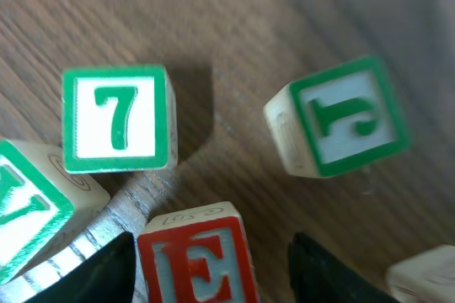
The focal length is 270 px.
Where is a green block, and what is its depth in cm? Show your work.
Position in the image: (119, 119)
Edge pixels: (116, 68), (121, 170)
Apparent span = √((121 − 116)² + (170 − 68)²) = 102 px
True span ≈ 2.9 cm
Depth = focal length × true span ÷ apparent span = 270 × 2.9 ÷ 102 = 7.7 cm
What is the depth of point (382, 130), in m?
0.080
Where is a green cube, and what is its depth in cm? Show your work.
Position in the image: (334, 119)
Edge pixels: (318, 73), (352, 169)
Apparent span = √((352 − 318)² + (169 − 73)²) = 102 px
True span ≈ 3.0 cm
Depth = focal length × true span ÷ apparent span = 270 × 3.0 ÷ 102 = 7.9 cm
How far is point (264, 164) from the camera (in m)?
0.108
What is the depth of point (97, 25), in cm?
11.0
